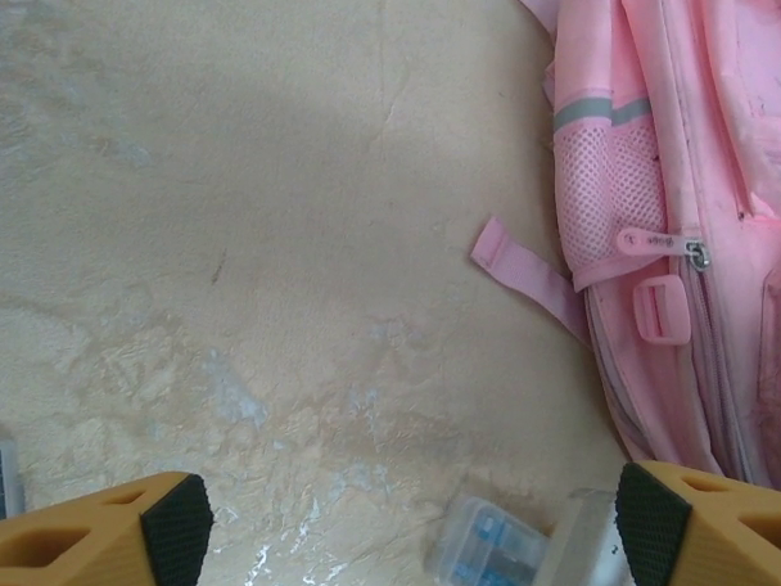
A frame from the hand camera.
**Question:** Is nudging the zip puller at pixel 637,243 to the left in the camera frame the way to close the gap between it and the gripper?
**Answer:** Yes.

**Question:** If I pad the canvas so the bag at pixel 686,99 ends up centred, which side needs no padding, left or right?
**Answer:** Left.

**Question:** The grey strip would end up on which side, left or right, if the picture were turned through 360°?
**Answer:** Right.

